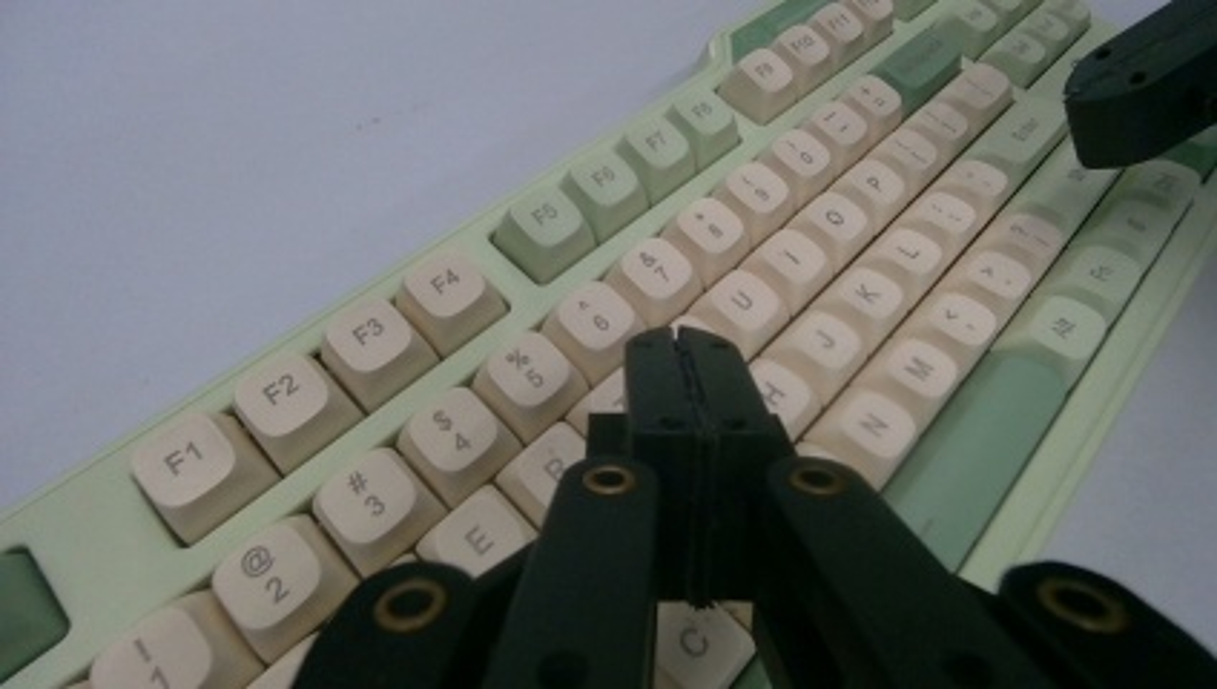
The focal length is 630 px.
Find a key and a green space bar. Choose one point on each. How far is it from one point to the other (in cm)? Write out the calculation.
Key: pixel (294, 406), depth ~ 11.7 cm
Green space bar: pixel (948, 486), depth ~ 12.1 cm
Gap in the image plane ~ 12.7 cm
Depth gap = 12.1 - 11.7 = 0.4 cm
Distance = sqrt(gap in the image plane**2 + depth gap**2) = sqrt(12.7**2 + 0.4**2) = 12.7 cm
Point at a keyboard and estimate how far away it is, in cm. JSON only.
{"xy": [842, 208], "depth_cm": 15.9}
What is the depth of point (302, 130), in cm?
21.7
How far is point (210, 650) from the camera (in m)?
0.097
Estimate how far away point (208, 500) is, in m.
0.109
